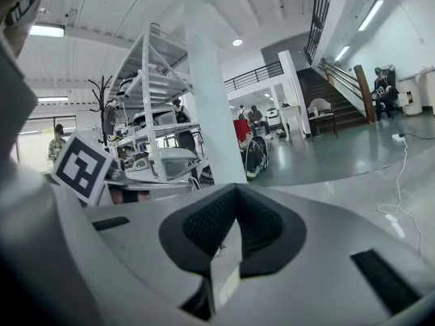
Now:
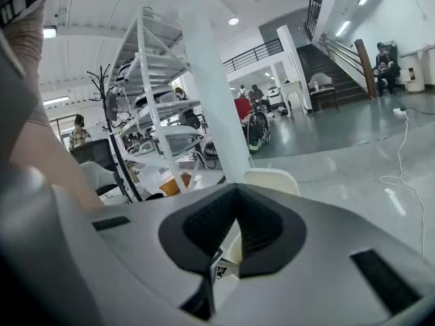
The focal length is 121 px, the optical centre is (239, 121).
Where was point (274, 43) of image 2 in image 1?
[275, 65]
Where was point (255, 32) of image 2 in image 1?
[257, 54]
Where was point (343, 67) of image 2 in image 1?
[341, 91]
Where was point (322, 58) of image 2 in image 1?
[321, 82]
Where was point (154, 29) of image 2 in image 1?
[159, 46]
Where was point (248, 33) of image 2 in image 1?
[251, 55]
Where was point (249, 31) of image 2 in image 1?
[252, 53]
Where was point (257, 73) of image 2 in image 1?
[257, 93]
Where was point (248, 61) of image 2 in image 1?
[249, 82]
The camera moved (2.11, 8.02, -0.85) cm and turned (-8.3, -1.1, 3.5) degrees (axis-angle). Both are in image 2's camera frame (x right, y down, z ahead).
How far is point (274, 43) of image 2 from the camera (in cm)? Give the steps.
Match in image 1: (275, 65)
Lens distortion: too large to triangulate
Depth by eye ~ 517.1 cm
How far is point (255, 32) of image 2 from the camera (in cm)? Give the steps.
Match in image 1: (257, 54)
Lens distortion: too large to triangulate
Depth by eye ~ 536.0 cm
